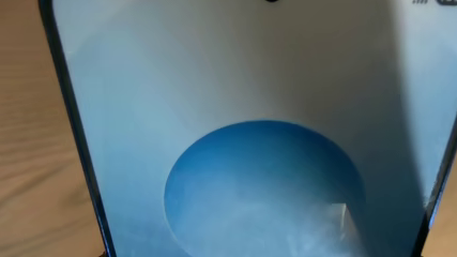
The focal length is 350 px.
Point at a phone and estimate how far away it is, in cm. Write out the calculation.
Pixel: (269, 76)
Endpoints: (78, 149), (454, 149)
Size in the image = 454 - 78 = 376 px
Actual size ≈ 7.7 cm
Depth = focal length · actual size / size in the image = 350 · 7.7 / 376 = 7.2 cm
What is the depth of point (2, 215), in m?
0.25
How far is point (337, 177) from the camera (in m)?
0.07
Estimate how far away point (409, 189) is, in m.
0.07
